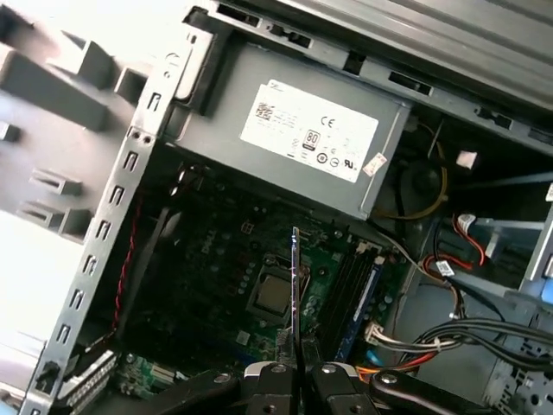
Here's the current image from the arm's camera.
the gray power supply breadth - 0.077 m
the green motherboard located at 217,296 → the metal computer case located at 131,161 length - 0.196 m
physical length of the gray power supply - 0.111 m
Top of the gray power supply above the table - 0.153 m
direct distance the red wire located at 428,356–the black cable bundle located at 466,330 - 0.040 m
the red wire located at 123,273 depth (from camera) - 0.210 m
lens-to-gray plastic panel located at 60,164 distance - 0.366 m
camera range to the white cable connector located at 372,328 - 0.335 m
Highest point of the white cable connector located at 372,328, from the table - 0.033 m
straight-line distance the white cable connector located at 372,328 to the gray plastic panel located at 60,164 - 0.368 m
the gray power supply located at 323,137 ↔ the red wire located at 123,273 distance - 0.150 m
